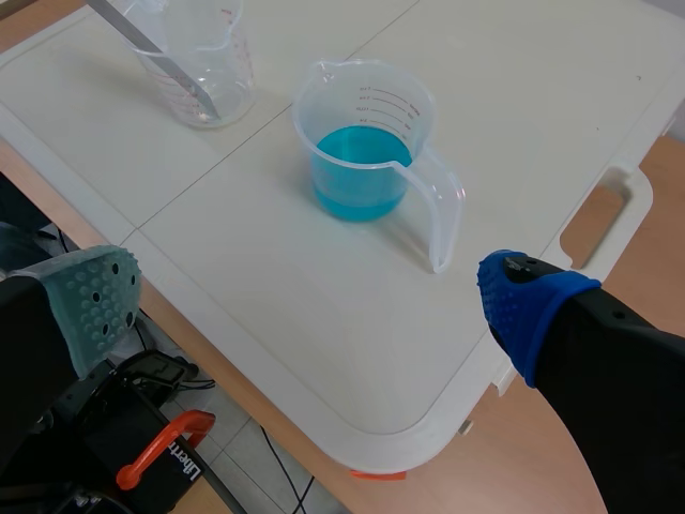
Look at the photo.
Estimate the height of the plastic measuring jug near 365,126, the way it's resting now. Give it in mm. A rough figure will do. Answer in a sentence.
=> It's 85 mm tall.
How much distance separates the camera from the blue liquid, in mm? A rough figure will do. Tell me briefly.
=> 294 mm.
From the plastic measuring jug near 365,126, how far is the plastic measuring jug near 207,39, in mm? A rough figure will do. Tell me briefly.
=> About 167 mm, straight-line.
